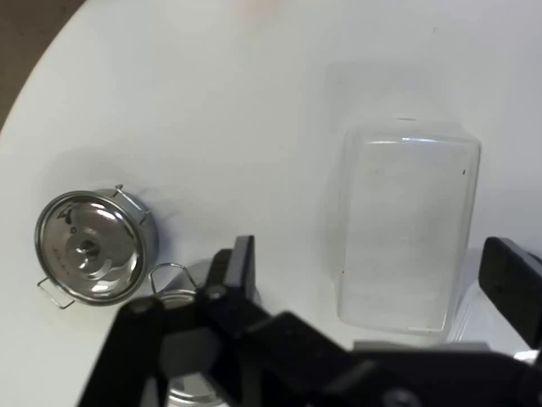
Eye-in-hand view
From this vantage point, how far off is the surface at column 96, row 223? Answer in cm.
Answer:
The distance between the camera and the surface at column 96, row 223 comes out to 34.8 cm.
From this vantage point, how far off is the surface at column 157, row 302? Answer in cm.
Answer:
The distance between the camera and the surface at column 157, row 302 comes out to 11.3 cm.
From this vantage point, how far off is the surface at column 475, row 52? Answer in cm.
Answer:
The distance between the camera and the surface at column 475, row 52 comes out to 29.2 cm.
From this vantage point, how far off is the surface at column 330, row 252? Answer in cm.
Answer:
The distance between the camera and the surface at column 330, row 252 comes out to 34.7 cm.
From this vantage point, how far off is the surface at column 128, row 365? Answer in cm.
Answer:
The distance between the camera and the surface at column 128, row 365 comes out to 9.0 cm.
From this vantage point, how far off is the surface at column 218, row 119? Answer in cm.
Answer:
The distance between the camera and the surface at column 218, row 119 comes out to 34.3 cm.
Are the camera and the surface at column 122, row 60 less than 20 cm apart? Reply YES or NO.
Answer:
NO
